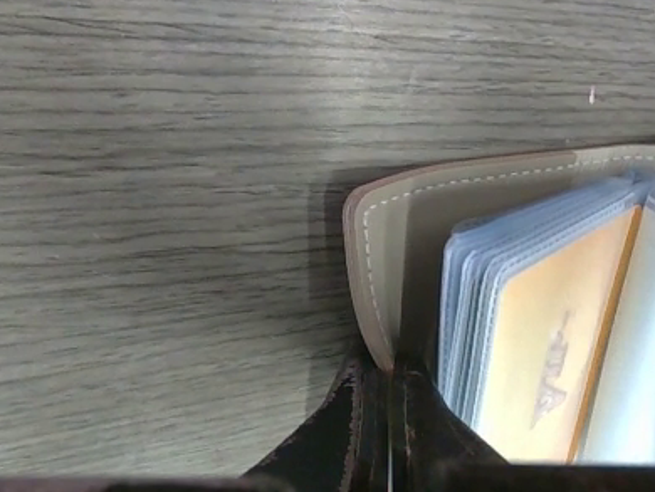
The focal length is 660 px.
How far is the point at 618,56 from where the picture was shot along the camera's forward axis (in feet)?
0.448

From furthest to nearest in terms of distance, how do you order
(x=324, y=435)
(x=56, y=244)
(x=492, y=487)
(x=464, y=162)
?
(x=464, y=162), (x=56, y=244), (x=324, y=435), (x=492, y=487)

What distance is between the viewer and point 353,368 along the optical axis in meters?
0.131

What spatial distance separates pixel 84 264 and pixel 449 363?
70 millimetres

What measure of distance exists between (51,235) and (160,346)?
0.030m

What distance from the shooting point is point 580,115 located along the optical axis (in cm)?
14.0

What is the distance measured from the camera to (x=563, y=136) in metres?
0.141

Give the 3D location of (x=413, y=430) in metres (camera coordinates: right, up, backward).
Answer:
(0.013, -0.027, -0.094)

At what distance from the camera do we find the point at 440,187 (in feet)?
0.437

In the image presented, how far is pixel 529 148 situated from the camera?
140 mm

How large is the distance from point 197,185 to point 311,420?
45mm

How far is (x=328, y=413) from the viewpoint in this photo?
0.104m

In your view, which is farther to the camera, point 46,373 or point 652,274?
point 652,274

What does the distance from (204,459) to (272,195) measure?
0.064 meters

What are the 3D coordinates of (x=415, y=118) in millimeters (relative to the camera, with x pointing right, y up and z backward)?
(17, 24, -127)

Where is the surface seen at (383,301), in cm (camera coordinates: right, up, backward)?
(1.2, -1.1, -13.5)

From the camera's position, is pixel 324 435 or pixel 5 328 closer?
pixel 324 435

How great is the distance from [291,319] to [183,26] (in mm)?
61

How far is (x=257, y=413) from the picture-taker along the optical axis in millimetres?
147

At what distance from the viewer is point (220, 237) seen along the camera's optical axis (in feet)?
0.407

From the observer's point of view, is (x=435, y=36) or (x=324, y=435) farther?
(x=435, y=36)

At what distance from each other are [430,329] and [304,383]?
3.1 centimetres

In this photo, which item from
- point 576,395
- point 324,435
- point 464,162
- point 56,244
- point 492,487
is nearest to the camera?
point 492,487
